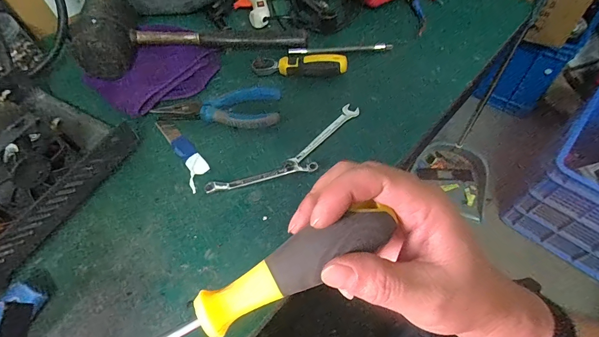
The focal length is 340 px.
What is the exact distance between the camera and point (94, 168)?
0.370 meters

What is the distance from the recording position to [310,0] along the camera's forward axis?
0.530 metres

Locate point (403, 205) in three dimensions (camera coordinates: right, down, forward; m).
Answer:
(0.053, 0.019, 0.173)

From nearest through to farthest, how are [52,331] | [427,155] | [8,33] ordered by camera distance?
[52,331], [8,33], [427,155]

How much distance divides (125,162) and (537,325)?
1.308ft

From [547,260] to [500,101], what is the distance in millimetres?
762

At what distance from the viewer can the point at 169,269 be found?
325 millimetres

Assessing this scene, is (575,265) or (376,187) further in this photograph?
(575,265)

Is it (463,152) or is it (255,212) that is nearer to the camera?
(255,212)

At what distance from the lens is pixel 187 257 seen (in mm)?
330

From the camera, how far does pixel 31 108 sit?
16.42 inches

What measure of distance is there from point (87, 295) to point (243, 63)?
324mm

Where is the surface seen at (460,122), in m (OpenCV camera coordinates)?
(0.569, -0.162, 1.207)

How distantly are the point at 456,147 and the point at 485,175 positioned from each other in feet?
0.471

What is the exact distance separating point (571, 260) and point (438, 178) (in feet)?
1.546

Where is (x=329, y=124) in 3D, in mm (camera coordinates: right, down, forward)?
(36, -53, 410)

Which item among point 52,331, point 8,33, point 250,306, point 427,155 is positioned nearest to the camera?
point 250,306

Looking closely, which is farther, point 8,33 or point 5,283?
point 8,33

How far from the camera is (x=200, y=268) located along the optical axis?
1.064 ft

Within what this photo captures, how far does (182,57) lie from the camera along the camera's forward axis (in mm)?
455

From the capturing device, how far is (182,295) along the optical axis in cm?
31.3

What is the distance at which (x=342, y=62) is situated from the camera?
0.431m

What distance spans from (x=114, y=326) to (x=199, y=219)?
11.7 cm
